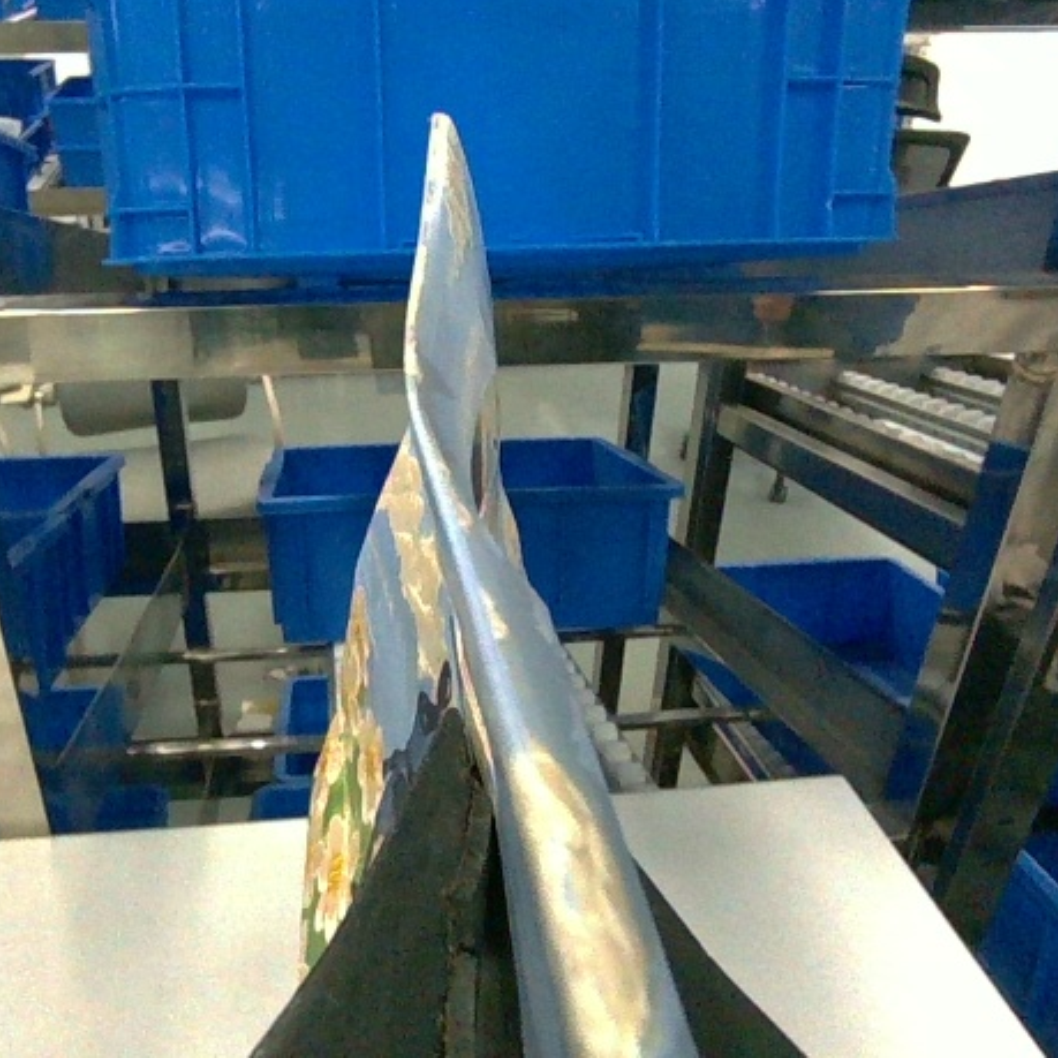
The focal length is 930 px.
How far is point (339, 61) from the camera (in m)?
0.439
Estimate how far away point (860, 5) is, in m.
0.454
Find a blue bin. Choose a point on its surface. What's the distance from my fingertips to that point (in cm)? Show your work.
Where the fingertips would meet: at (486, 734), depth ≈ 10.1 cm
Blue bin: at (676, 107), depth ≈ 45.7 cm
Forward = object depth - fingertip depth = 45.7 - 10.1 = 35.6 cm
Right of the fingertips ≈ 12.6 cm
Down from the fingertips ≈ -23.2 cm
Straight-line distance = √(forward² + right² + down²) = √(35.6² + 12.6² + (-23.2)²) = 44.3 cm
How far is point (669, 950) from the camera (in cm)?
6.6
